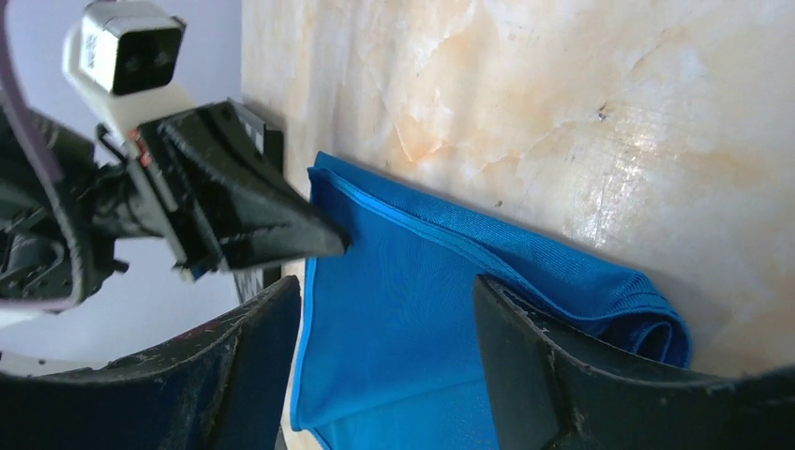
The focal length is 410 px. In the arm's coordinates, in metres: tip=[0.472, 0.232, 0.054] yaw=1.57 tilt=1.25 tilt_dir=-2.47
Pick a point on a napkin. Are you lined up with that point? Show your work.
Napkin: at (413, 319)
Spot straight below the gripper: (454, 277)
Offset right in the image ≈ -0.034 m
Offset up in the image ≈ -0.025 m
Image right, in the arm's axes = (cos(yaw), sin(yaw)) = (cos(1.57), sin(1.57)) = (0.001, 1.000)
Image up, in the arm's axes = (-sin(yaw), cos(yaw)) = (-1.000, 0.001)
Move = offset right × image right + offset up × image up = -0.034 × (0.001, 1.000) + (-0.025) × (-1.000, 0.001) = (0.025, -0.034) m
Goal = tip + move = (0.472, 0.232) + (0.025, -0.034) = (0.497, 0.198) m
Distance to move = √(0.025² + (-0.034)²) = 0.042 m
Lined up (within 0.02 m)? 0.042 ≥ 0.02, so no
